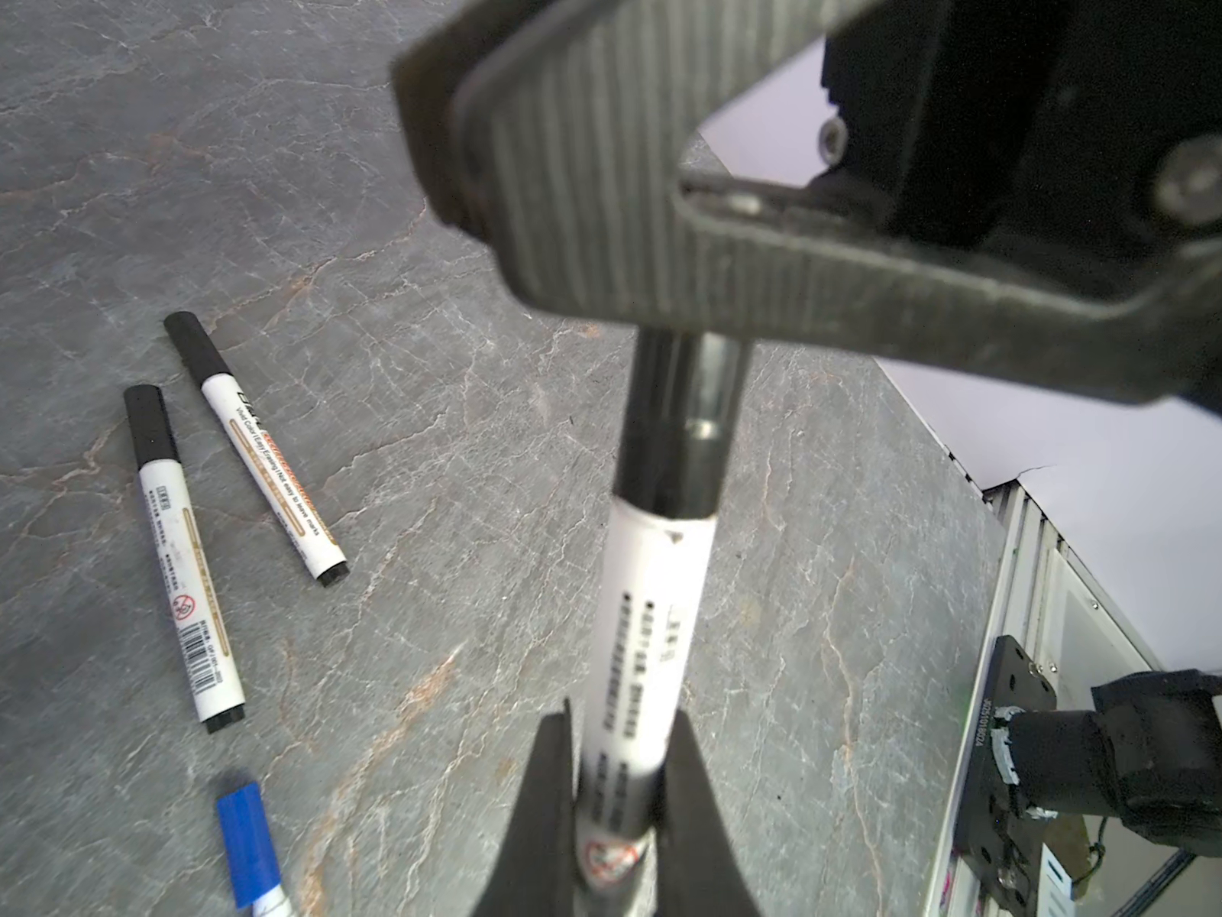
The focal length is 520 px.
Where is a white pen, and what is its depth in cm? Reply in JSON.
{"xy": [160, 472], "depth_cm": 20.9}
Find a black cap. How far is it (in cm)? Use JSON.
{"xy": [196, 348], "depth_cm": 23.4}
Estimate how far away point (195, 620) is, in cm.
19.6
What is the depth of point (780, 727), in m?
0.319
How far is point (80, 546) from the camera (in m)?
0.199
